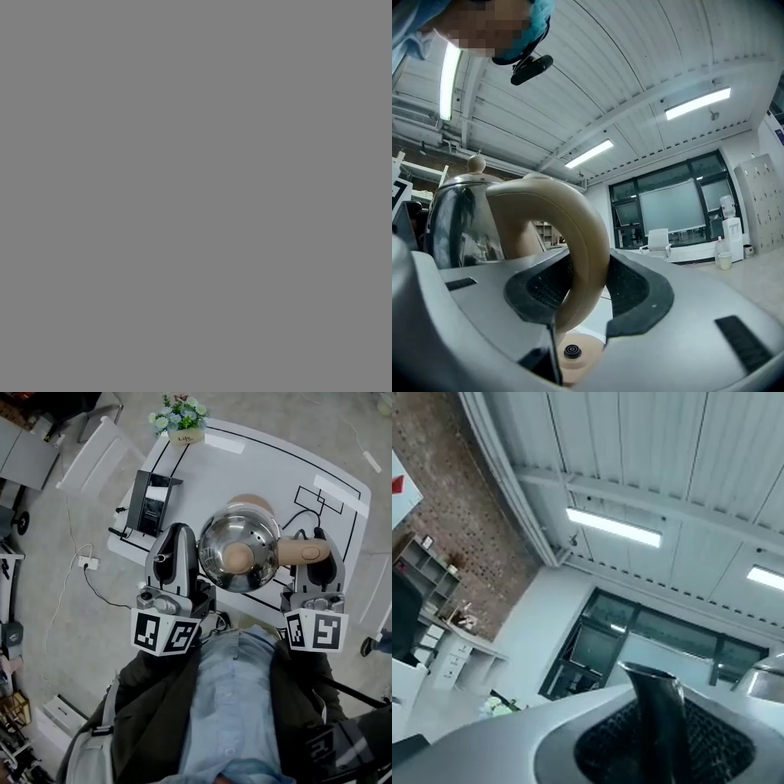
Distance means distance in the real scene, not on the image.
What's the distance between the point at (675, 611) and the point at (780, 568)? 6.5 feet
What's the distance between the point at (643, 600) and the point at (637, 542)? 4.2 feet
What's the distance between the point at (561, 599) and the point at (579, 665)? 3.9 feet
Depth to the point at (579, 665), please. 11.6 feet
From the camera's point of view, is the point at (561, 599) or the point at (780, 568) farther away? the point at (561, 599)
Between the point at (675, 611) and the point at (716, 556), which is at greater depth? the point at (675, 611)
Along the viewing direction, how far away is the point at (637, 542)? 9.2 feet
